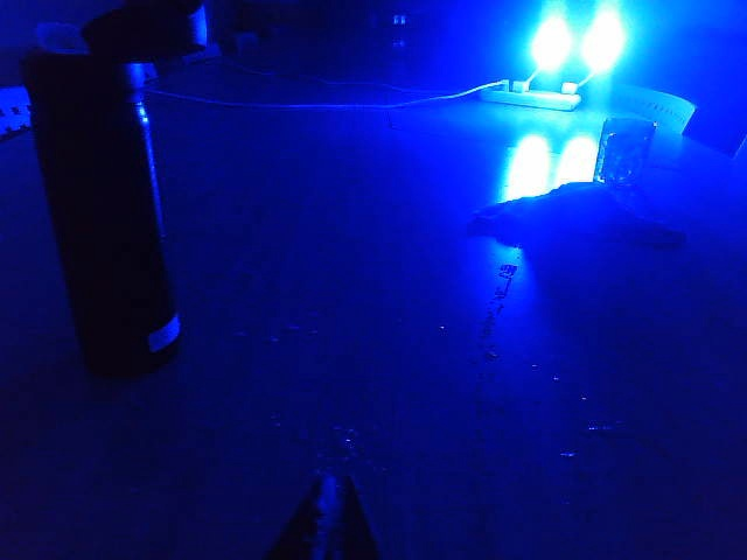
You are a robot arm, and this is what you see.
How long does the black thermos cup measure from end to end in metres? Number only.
0.204
